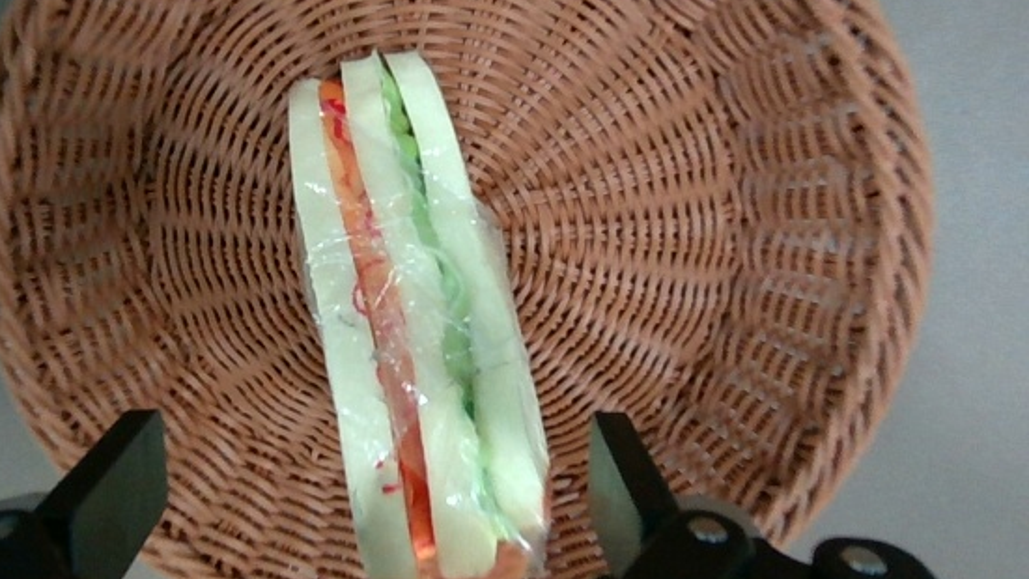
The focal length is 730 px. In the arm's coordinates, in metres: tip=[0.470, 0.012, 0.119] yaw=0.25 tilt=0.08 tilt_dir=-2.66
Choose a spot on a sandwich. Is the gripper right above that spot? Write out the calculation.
Sandwich: pixel (411, 350)
Going straight down, the gripper lands at: (388, 403)
Gap right in the picture: about 0.005 m
Gap up in the picture: about 0.011 m
Picture right, in the arm's axes = (cos(yaw), sin(yaw)) = (cos(0.25), sin(0.25)) = (0.969, 0.247)
Picture up, in the arm's axes = (-sin(yaw), cos(yaw)) = (-0.247, 0.969)
Move = gap right * picture right + gap up * picture up = 0.005 * (0.969, 0.247) + 0.011 * (-0.247, 0.969) = (0.002, 0.012) m
Goal = tip + move = (0.470, 0.012) + (0.002, 0.012) = (0.472, 0.024) m
Length of the move = sqrt(0.002^2 + 0.012^2) = 0.012 m
Lined up (within 0.02 m)? 0.012 < 0.02, so yes
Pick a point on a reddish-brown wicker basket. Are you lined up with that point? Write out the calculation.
Reddish-brown wicker basket: pixel (712, 163)
Going straight down, the gripper lands at: (388, 403)
Gap right in the picture: about 0.099 m
Gap up in the picture: about 0.045 m
Picture right, in the arm's axes = (cos(yaw), sin(yaw)) = (cos(0.25), sin(0.25)) = (0.969, 0.247)
Picture up, in the arm's axes = (-sin(yaw), cos(yaw)) = (-0.247, 0.969)
Move = gap right * picture right + gap up * picture up = 0.099 * (0.969, 0.247) + 0.045 * (-0.247, 0.969) = (0.085, 0.068) m
Goal = tip + move = (0.470, 0.012) + (0.085, 0.068) = (0.555, 0.080) m
Length of the move = sqrt(0.085^2 + 0.068^2) = 0.109 m
Lined up (within 0.02 m)? 0.109 >= 0.02, so no
